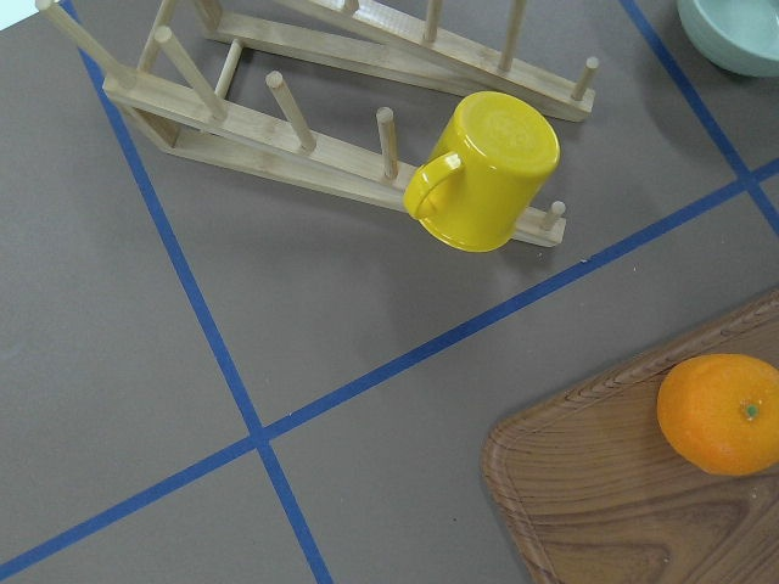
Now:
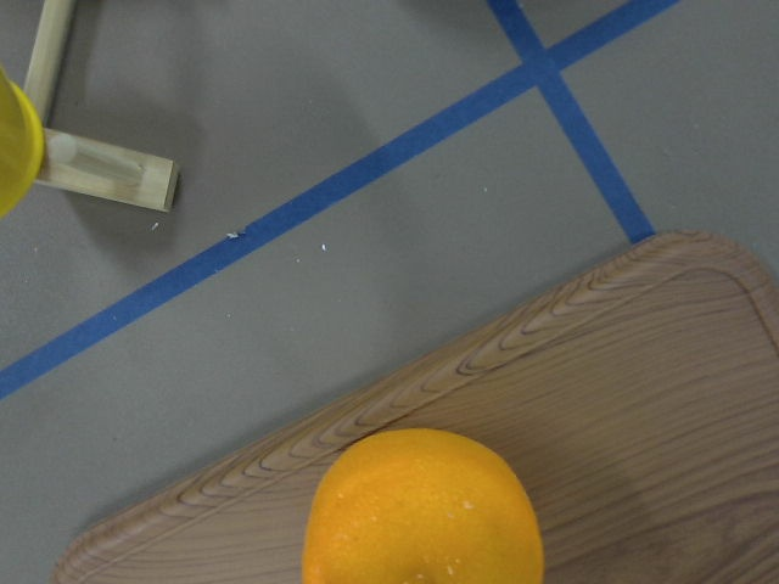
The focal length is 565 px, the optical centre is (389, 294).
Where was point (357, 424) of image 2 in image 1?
[667, 360]
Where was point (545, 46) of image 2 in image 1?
[750, 170]
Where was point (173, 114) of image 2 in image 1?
[550, 197]
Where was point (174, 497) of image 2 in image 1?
[564, 397]
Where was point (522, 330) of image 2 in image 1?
[754, 313]
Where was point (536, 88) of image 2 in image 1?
[746, 191]
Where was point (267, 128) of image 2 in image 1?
[601, 206]
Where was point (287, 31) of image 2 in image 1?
[611, 158]
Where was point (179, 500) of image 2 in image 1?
[567, 399]
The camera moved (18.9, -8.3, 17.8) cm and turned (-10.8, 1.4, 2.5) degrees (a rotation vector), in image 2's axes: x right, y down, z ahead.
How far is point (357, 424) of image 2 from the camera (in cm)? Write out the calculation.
Match in image 1: (667, 360)
Lens distortion: small
With the camera's turn undone = (667, 360) rotated by (10.8, -1.4, -2.5) degrees = (650, 241)
Shift in x = 650 - 357 = 293 px
Pixels from centre = 650 - 389 = 261 px
Depth = (focal length · move right - pixels from centre · move ahead) / shift = (565 · 18.9 - 261 · 17.8) / 293 = (10678.5 - 4645.8) / 293 = 6032.7 / 293 = 20.6 cm
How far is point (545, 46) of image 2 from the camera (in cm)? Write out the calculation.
Match in image 1: (750, 170)
Lens distortion: small
With the camera's turn undone = (750, 170) rotated by (10.8, -1.4, -2.5) degrees = (745, 38)
Shift in x = 745 - 545 = 200 px
Pixels from centre = 745 - 389 = 356 px
Depth = (focal length · move right - pixels from centre · move ahead) / shift = (565 · 18.9 - 356 · 17.8) / 200 = (10678.5 - 6336.8) / 200 = 4341.7 / 200 = 21.7 cm
